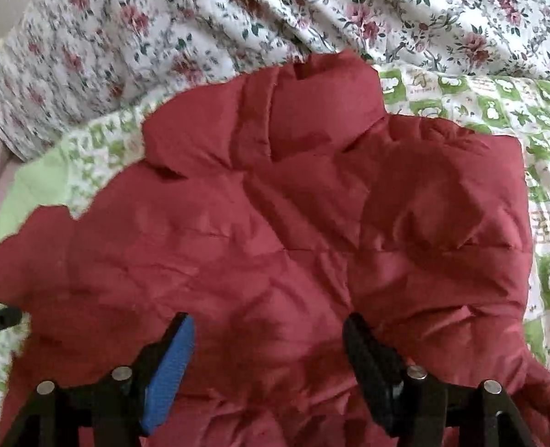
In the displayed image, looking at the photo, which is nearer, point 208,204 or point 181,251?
point 181,251

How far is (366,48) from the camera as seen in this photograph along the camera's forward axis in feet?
0.919

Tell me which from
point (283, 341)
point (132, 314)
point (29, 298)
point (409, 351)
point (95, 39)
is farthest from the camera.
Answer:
point (95, 39)

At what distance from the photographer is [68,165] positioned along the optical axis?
0.431m

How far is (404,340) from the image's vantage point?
0.125 m

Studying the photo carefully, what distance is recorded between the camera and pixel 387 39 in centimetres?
26.7

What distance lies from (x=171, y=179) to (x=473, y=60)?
39.9 centimetres

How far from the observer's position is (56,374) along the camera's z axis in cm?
16.3

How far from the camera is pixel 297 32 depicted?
275mm

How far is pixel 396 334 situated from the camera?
13.0cm

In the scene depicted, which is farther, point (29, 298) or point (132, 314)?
point (29, 298)

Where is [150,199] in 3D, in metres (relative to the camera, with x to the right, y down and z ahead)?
(-0.103, -0.021, 0.219)

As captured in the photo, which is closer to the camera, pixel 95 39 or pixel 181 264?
pixel 181 264

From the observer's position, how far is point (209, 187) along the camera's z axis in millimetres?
213

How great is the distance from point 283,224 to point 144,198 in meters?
0.124

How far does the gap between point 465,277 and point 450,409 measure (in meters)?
0.088

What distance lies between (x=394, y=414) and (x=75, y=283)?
26.2 centimetres

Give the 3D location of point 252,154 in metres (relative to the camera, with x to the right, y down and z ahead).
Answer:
(-0.021, -0.064, 0.255)

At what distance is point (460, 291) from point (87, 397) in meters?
0.171

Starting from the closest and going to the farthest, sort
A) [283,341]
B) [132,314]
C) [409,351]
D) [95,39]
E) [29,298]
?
[409,351]
[283,341]
[132,314]
[29,298]
[95,39]

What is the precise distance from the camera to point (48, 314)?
20.6 cm

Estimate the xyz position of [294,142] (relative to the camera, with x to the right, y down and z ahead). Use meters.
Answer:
(0.017, -0.071, 0.243)

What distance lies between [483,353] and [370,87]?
23.3 centimetres
